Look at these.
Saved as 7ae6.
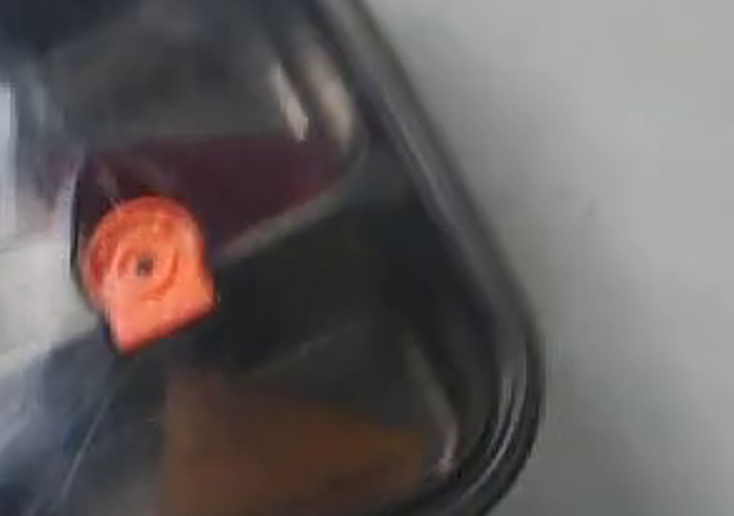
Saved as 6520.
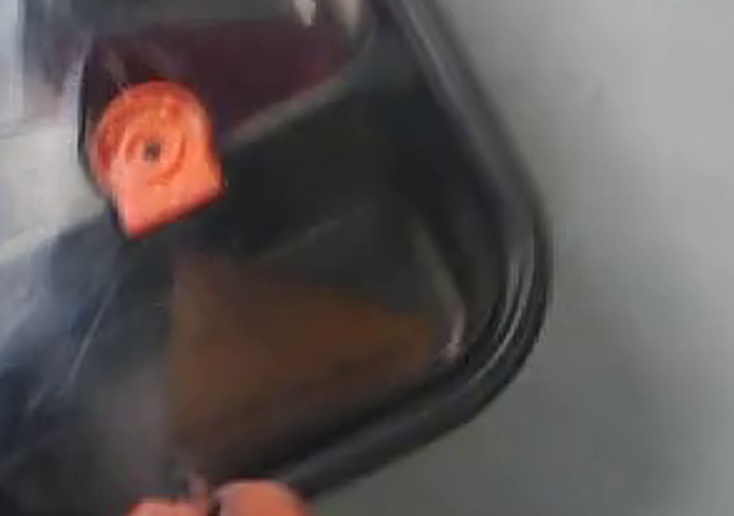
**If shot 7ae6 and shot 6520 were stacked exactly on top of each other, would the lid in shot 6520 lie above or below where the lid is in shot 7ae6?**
above

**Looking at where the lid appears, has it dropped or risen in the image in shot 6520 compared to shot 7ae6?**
risen

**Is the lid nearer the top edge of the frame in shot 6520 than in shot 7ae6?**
yes

